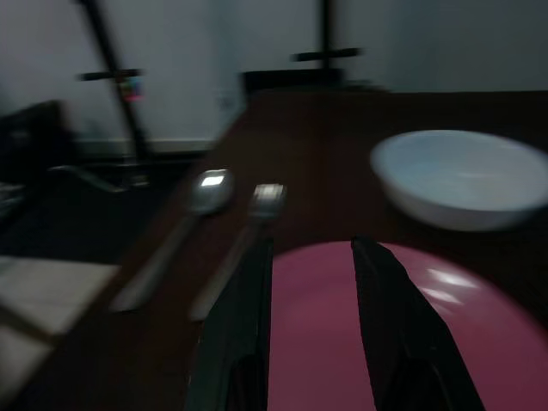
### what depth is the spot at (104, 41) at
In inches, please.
approximately 49.2 inches

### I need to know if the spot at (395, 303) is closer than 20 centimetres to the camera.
yes

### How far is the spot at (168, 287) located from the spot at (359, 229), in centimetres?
approximately 18.2 centimetres

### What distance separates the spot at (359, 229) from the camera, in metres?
approximately 0.339 metres

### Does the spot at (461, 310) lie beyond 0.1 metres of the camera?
yes

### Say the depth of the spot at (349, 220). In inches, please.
approximately 13.8 inches

